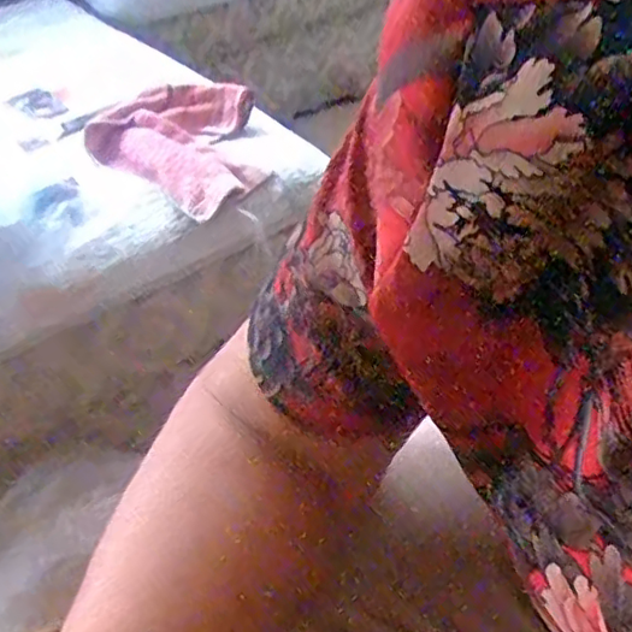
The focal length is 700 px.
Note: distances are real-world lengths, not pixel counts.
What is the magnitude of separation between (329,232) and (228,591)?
0.184 m

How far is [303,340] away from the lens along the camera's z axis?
291 mm

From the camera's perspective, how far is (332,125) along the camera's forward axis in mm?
1924

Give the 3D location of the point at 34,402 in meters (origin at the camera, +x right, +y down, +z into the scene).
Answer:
(-0.287, 0.090, 0.742)

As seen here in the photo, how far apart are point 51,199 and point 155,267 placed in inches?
4.76

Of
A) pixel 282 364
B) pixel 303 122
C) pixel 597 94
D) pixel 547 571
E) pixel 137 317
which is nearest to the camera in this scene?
pixel 597 94

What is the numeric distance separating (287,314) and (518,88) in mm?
139

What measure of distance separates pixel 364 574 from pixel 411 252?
8.55 inches

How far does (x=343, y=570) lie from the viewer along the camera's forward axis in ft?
1.192

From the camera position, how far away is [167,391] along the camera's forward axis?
32.88 inches

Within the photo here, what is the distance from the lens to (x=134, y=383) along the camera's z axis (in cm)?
80.4

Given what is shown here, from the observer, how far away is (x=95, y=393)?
0.781 metres

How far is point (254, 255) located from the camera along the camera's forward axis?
0.795m

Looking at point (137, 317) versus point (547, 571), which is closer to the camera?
point (547, 571)

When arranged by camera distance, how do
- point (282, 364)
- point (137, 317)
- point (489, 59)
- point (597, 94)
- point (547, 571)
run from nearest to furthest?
point (597, 94) < point (489, 59) < point (547, 571) < point (282, 364) < point (137, 317)

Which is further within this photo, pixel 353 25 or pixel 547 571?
pixel 353 25

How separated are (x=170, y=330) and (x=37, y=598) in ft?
0.961

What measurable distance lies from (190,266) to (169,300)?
1.73 inches

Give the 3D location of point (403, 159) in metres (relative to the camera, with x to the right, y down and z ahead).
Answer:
(0.028, -0.049, 0.221)

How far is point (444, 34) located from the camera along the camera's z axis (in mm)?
207

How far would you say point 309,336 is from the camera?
0.945 ft

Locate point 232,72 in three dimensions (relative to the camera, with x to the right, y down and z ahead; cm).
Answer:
(-19.7, -58.6, 175.2)

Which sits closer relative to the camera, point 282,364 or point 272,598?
point 282,364
